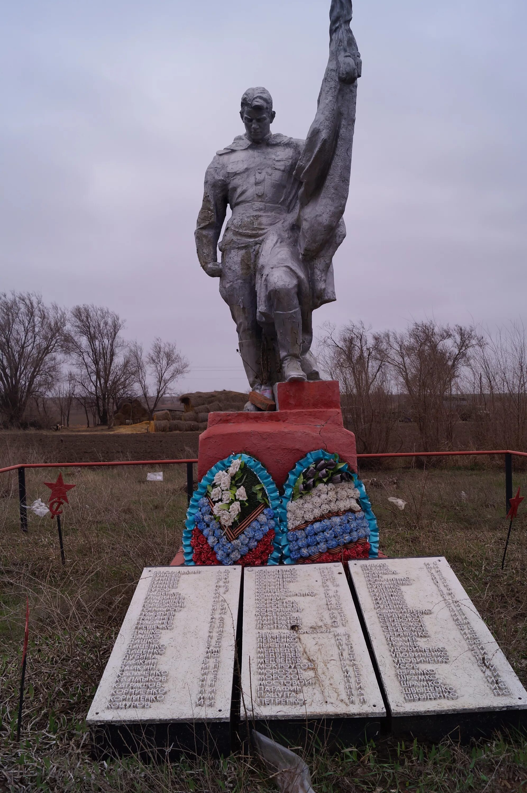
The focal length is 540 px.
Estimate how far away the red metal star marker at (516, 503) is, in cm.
357.8
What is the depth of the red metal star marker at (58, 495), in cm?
397.5
